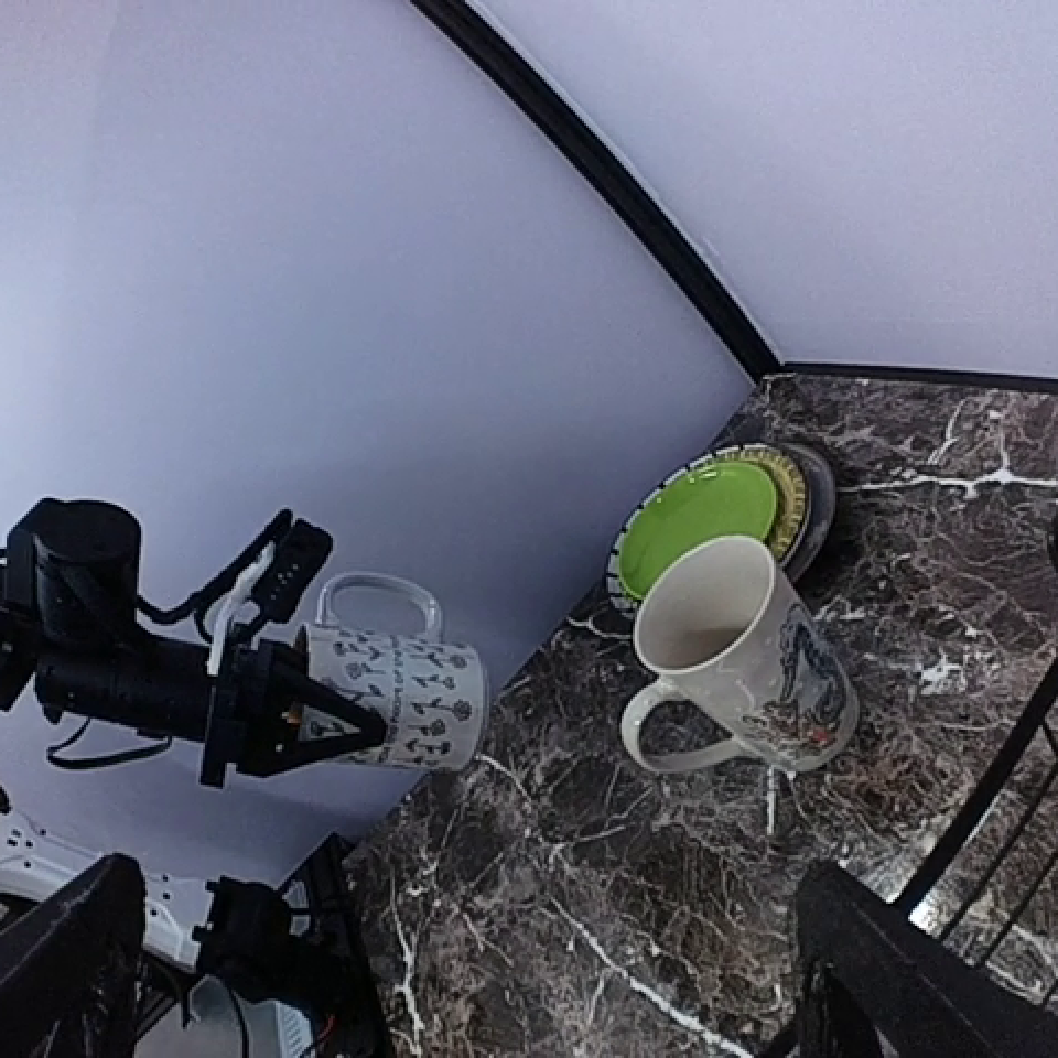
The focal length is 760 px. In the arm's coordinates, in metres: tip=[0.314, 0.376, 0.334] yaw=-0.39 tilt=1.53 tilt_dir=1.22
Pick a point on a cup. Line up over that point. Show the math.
Cup: pixel (724, 585)
Spot straight below the gripper: below the picture
Gap right in the picture ≈ 0.012 m
Gap up in the picture ≈ 0.308 m
Picture right, in the arm's axes = (cos(yaw), sin(yaw)) = (cos(-0.39), sin(-0.39)) = (0.925, -0.380)
Picture up, in the arm's axes = (-sin(yaw), cos(yaw)) = (0.380, 0.925)
Move = gap right * picture right + gap up * picture up = 0.012 * (0.925, -0.380) + 0.308 * (0.380, 0.925) = (0.128, 0.280) m
New position = tip + move = (0.314, 0.376) + (0.128, 0.280) = (0.442, 0.656) m
Distance to move = sqrt(0.128^2 + 0.280^2) = 0.308 m
Lined up to begin with (within 0.02 m)? 0.308 >= 0.02, so no
